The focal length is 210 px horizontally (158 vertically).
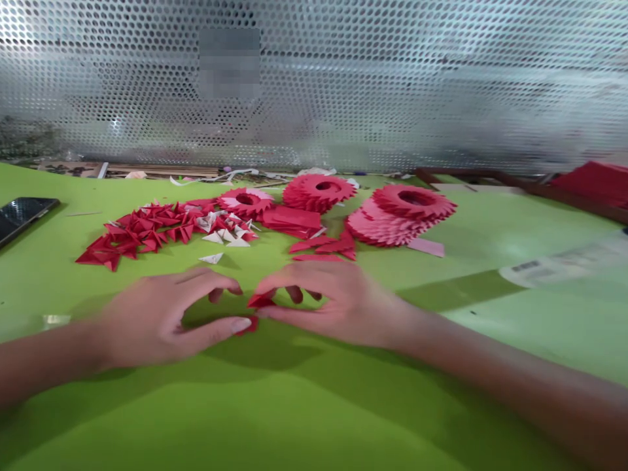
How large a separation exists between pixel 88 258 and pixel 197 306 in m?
0.167

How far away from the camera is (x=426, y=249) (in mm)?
427

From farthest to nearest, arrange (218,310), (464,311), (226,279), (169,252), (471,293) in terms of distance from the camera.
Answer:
1. (471,293)
2. (464,311)
3. (169,252)
4. (218,310)
5. (226,279)

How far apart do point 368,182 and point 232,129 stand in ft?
1.560

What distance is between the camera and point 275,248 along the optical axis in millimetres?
322

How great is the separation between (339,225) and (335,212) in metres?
0.045

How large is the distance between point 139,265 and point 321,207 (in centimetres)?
32.0

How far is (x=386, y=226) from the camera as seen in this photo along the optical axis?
36.6 centimetres

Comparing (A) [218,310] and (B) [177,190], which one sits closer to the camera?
(A) [218,310]

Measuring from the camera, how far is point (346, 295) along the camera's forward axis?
178 mm

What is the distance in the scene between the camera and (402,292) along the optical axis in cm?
33.3

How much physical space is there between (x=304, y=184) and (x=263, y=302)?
0.917 feet

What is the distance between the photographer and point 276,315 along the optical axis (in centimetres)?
18.6

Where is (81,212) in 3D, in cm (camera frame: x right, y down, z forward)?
(-38.2, -5.2, 23.6)

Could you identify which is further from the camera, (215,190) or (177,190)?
(215,190)

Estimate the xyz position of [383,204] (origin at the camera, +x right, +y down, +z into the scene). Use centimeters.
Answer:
(8.5, -5.6, 35.0)

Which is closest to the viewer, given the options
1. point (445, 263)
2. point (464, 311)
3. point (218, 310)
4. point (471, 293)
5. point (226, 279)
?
point (226, 279)

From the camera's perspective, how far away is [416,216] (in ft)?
1.142

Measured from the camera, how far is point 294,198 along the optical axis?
1.267 feet

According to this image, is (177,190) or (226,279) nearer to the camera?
(226,279)

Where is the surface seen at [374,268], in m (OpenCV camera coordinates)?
(0.076, 0.062, 0.355)

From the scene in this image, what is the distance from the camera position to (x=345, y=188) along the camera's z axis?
0.401 m

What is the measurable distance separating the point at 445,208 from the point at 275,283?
0.911ft
